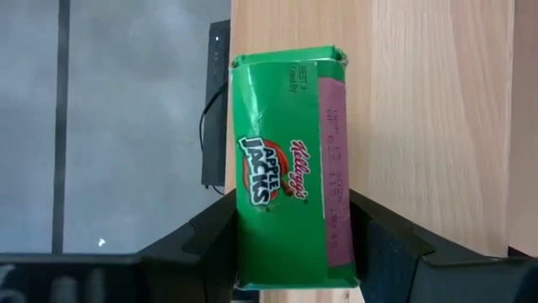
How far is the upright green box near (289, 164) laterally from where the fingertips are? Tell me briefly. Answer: From here, 5 mm to the left.
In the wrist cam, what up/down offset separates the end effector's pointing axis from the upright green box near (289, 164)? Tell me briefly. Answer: Estimate: 26 mm up.
